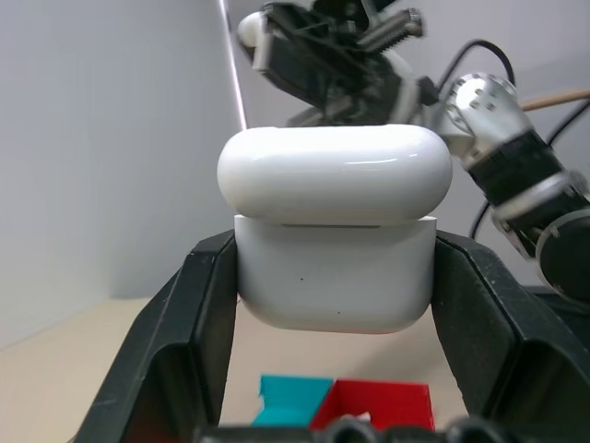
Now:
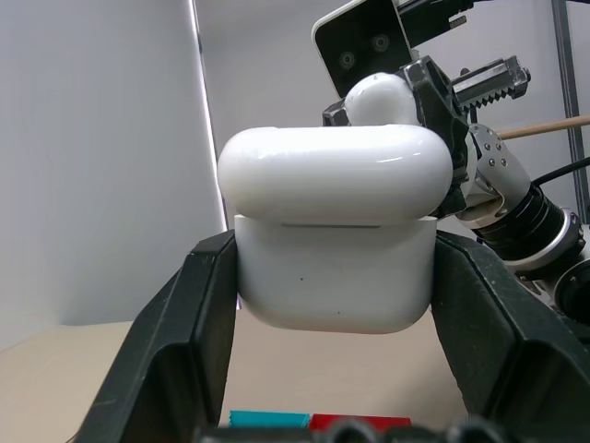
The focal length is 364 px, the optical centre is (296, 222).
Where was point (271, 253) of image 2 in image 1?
moved
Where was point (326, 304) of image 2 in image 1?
moved
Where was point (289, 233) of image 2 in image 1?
moved
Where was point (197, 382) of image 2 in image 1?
on the gripper
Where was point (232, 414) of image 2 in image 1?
[261, 377]
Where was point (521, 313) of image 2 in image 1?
on the gripper
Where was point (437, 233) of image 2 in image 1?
on the gripper
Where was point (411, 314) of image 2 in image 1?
on the gripper
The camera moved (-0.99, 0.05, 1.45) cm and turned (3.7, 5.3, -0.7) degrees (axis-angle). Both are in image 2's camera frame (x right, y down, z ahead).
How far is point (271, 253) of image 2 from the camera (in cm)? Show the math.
In image 1: it moved, so can't triangulate
Depth: about 8.9 cm
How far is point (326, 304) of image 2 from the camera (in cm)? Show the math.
In image 1: it moved, so can't triangulate
Depth: about 8.9 cm
